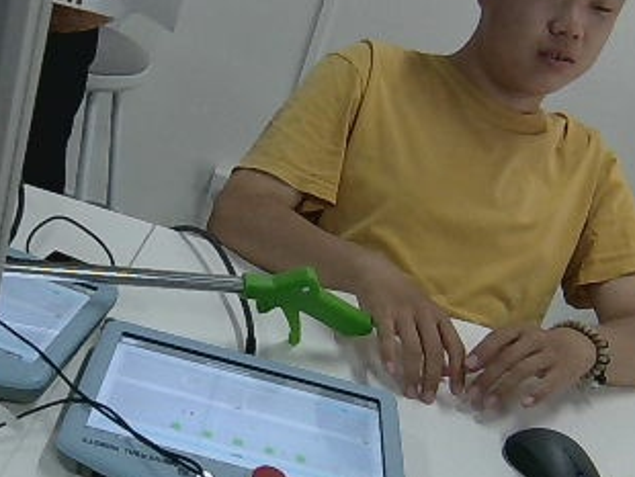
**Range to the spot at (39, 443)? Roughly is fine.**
Around 763 mm.

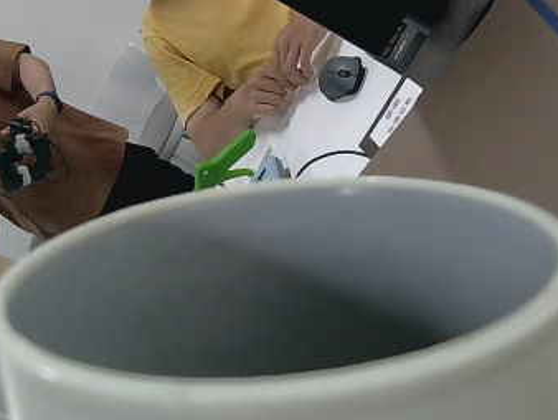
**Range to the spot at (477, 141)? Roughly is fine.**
Around 632 mm.

